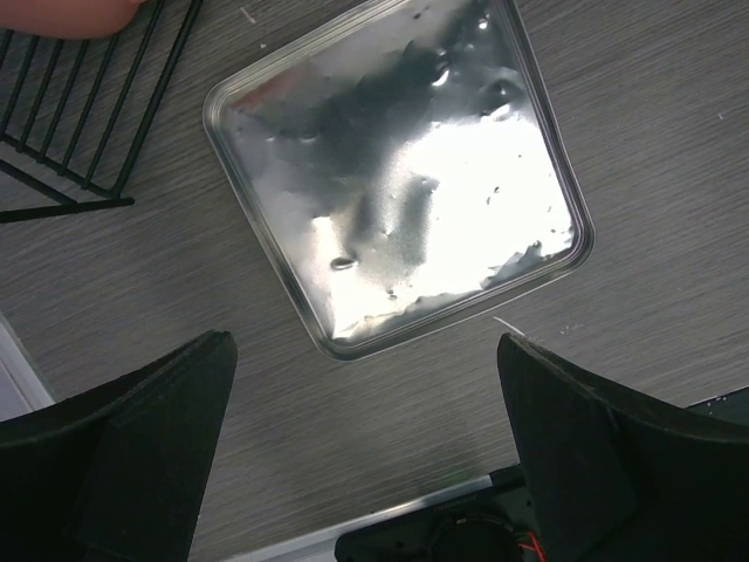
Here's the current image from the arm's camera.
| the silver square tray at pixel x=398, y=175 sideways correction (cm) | right by 2 |
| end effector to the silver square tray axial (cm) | 15 |
